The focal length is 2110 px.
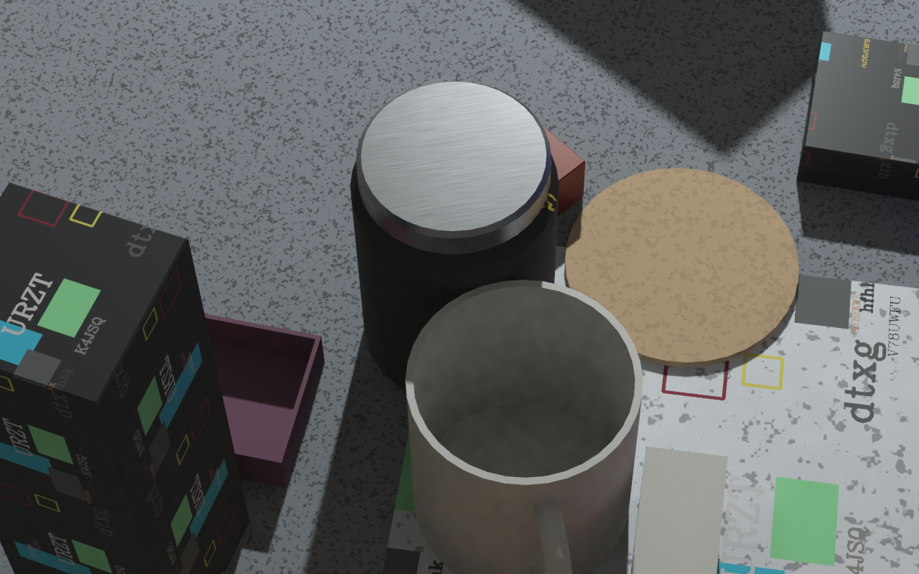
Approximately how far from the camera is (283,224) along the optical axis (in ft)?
3.17

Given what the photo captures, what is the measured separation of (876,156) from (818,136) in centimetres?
2.8

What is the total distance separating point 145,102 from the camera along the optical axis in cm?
100.7

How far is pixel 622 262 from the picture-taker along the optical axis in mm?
947

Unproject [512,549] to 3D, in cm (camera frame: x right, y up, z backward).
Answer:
(2.1, -10.3, -82.9)

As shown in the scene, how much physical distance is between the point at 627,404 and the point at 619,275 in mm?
116

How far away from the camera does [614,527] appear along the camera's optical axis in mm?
855

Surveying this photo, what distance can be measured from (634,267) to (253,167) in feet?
0.61

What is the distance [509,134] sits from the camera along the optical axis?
0.83 meters

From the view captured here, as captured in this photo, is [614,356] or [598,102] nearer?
[614,356]

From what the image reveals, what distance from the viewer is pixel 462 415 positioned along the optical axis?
0.90 m

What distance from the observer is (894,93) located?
0.97m

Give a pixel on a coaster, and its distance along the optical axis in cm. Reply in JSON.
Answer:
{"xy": [685, 265], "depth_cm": 94.6}

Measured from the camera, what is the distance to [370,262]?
2.777 ft

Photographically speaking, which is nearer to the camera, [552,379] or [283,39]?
[552,379]

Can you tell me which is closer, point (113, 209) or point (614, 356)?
point (614, 356)

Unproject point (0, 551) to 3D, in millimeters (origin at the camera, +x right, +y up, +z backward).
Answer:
(-191, -110, -879)

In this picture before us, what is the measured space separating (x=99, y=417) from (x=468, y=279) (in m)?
0.19
